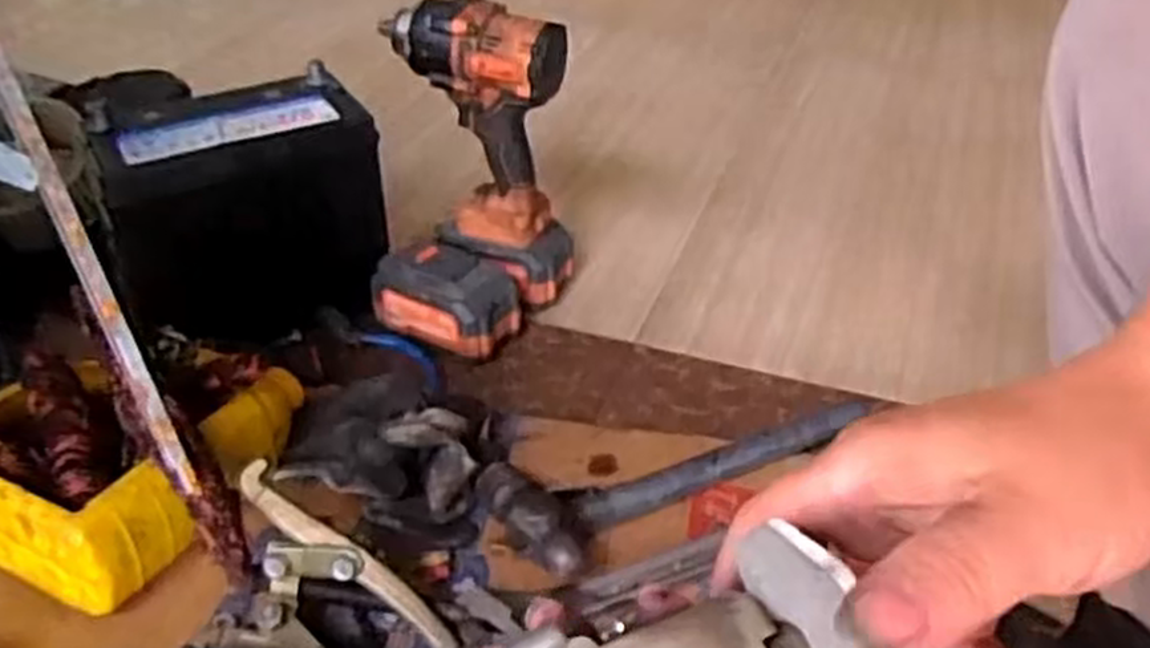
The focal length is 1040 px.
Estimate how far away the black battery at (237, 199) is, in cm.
95.3
